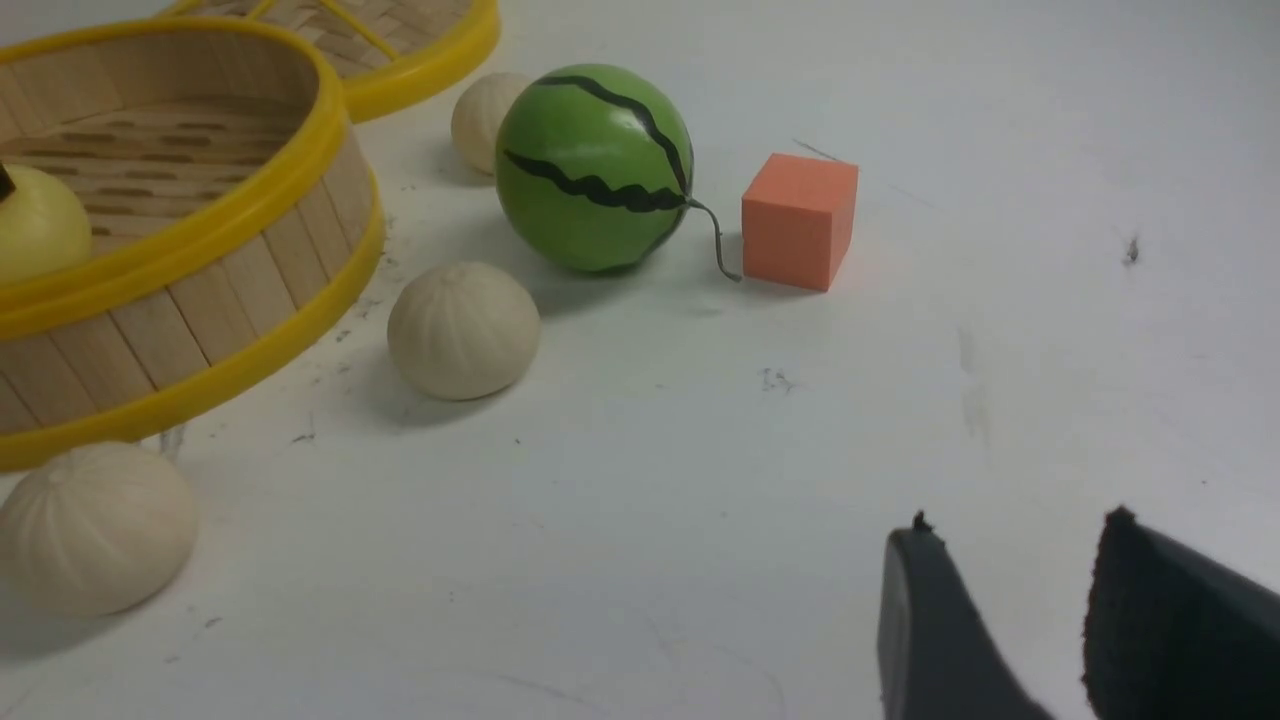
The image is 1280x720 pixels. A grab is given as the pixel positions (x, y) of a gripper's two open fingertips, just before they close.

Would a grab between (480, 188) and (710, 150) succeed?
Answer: Yes

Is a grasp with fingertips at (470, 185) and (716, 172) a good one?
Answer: Yes

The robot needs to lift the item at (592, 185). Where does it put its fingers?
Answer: [[479, 193], [706, 140]]

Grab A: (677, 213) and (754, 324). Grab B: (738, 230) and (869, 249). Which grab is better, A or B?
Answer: B

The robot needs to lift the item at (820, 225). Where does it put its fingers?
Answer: [[730, 230], [874, 258]]

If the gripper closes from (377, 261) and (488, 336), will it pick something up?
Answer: No

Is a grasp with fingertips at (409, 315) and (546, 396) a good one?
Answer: Yes

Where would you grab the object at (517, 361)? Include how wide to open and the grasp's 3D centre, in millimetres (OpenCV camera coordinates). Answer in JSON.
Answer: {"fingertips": [[377, 332], [574, 377]], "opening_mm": 80, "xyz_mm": [-65, -8, 316]}

